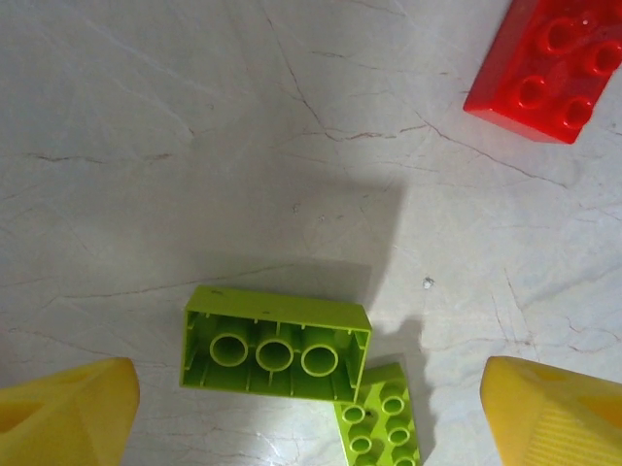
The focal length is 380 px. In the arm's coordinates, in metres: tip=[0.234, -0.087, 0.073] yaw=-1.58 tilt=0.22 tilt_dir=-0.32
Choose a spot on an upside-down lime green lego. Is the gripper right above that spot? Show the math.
Upside-down lime green lego: pixel (277, 345)
Going straight down, the gripper lands at: (299, 305)
Gap right in the image ~ -0.008 m
Gap up in the image ~ -0.016 m
Image right, in the arm's axes = (cos(yaw), sin(yaw)) = (cos(-1.58), sin(-1.58)) = (-0.009, -1.000)
Image up, in the arm's axes = (-sin(yaw), cos(yaw)) = (1.000, -0.009)
Move = gap right * image right + gap up * image up = -0.008 * (-0.009, -1.000) + (-0.016) * (1.000, -0.009) = (-0.016, 0.008) m
Target = tip + move = (0.234, -0.087) + (-0.016, 0.008) = (0.218, -0.079) m
Distance to move = sqrt((-0.016)**2 + 0.008**2) = 0.018 m
Lined up (within 0.02 m)? 0.018 < 0.02, so yes
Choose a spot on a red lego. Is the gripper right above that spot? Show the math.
Red lego: pixel (549, 63)
Going straight down, the gripper lands at: (299, 305)
Gap right in the image ~ 0.073 m
Gap up in the image ~ 0.078 m
Image right, in the arm's axes = (cos(yaw), sin(yaw)) = (cos(-1.58), sin(-1.58)) = (-0.009, -1.000)
Image up, in the arm's axes = (-sin(yaw), cos(yaw)) = (1.000, -0.009)
Move = gap right * image right + gap up * image up = 0.073 * (-0.009, -1.000) + 0.078 * (1.000, -0.009) = (0.077, -0.074) m
Target = tip + move = (0.234, -0.087) + (0.077, -0.074) = (0.311, -0.161) m
Distance to move = sqrt(0.077**2 + (-0.074)**2) = 0.107 m
Lined up (within 0.02 m)? 0.107 >= 0.02, so no
